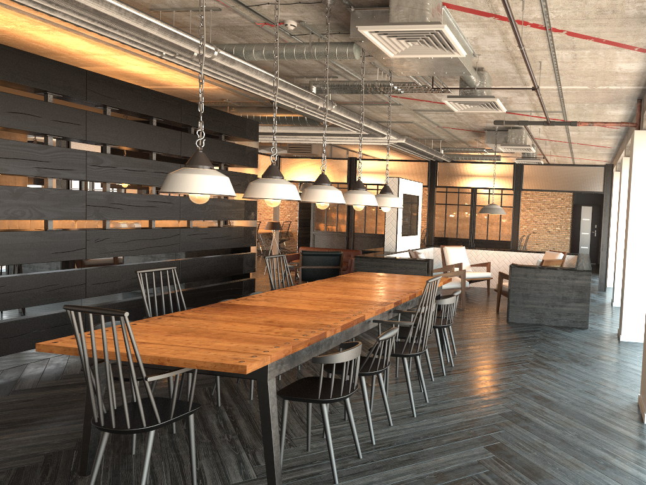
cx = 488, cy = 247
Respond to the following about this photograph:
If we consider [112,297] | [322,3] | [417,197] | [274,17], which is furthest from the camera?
[417,197]

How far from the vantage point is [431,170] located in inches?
473

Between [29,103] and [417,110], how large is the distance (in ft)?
15.2

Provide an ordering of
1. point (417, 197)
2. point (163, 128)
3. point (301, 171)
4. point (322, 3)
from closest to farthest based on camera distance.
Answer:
point (322, 3) < point (163, 128) < point (417, 197) < point (301, 171)

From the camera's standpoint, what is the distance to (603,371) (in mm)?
5331

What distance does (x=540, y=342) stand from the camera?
6.43 m

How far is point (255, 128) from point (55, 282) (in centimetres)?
351

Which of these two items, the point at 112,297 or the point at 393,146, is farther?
the point at 393,146

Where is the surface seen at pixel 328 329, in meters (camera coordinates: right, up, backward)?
(-0.96, -0.49, -3.15)

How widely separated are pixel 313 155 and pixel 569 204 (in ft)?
25.3

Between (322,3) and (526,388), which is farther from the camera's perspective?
(526,388)

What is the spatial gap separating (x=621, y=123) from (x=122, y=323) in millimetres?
5849

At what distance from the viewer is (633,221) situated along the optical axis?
663 cm

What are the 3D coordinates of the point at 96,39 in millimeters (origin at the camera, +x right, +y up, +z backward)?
(-3927, 2078, -5241)

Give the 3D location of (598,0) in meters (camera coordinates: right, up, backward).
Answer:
(0.78, 1.78, -3.79)

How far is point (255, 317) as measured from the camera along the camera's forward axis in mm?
3415

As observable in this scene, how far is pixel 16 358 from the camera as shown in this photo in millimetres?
4635

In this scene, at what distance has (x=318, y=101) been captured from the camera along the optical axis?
19.5 ft

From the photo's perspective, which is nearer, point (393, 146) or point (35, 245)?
point (35, 245)

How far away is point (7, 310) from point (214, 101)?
4.55 metres

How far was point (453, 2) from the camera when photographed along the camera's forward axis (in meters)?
3.95

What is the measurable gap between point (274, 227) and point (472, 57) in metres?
8.01

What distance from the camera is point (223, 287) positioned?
7167 millimetres
